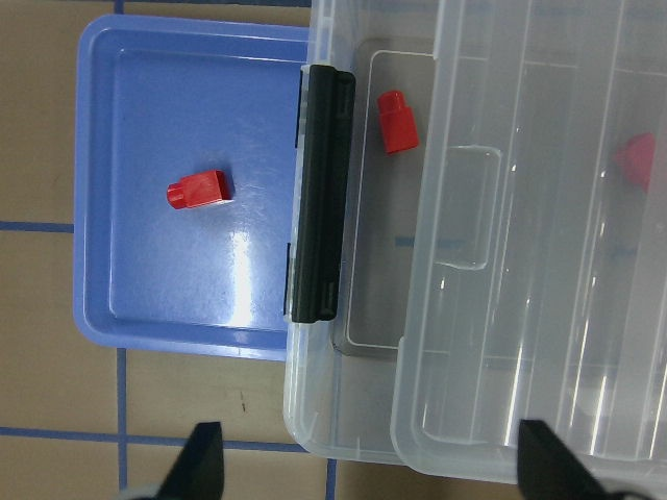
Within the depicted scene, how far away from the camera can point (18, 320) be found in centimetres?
52.7

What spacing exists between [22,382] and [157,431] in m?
0.16

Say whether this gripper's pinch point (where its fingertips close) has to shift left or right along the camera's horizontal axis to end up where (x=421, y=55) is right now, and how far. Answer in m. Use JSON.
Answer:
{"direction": "right", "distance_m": 0.071}

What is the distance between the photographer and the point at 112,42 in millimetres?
472

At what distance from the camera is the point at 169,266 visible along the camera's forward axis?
514 mm

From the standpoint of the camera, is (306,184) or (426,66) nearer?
(306,184)

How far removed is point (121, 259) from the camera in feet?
1.69

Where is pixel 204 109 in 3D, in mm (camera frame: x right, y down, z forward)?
(-136, -142, 492)

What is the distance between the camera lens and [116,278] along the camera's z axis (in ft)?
1.70

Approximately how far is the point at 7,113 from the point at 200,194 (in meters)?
0.22

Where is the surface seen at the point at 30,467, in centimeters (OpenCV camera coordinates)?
(-35.2, 25.0, 54.9)

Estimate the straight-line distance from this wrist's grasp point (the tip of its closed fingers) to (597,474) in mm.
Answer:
274

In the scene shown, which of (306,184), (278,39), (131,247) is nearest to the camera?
(306,184)

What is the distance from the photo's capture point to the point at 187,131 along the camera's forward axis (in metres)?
0.50

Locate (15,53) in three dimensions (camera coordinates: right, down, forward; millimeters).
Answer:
(-331, -201, 492)

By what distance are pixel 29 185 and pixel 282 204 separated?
0.27 metres

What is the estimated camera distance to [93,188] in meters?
0.49

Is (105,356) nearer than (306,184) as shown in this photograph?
No

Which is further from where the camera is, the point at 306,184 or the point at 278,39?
the point at 278,39

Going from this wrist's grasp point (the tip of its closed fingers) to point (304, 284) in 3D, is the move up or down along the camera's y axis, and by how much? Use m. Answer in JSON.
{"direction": "up", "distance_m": 0.033}

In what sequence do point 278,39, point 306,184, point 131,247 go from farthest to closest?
point 131,247 → point 278,39 → point 306,184

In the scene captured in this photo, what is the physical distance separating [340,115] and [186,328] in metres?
0.30

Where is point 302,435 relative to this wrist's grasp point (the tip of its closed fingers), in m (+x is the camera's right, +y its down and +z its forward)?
(-0.037, 0.077, 0.189)

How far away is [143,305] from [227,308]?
0.09 m

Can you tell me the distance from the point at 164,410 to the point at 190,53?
0.38 meters

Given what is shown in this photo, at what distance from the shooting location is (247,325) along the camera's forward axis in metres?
0.52

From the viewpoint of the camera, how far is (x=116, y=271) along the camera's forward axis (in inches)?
20.34
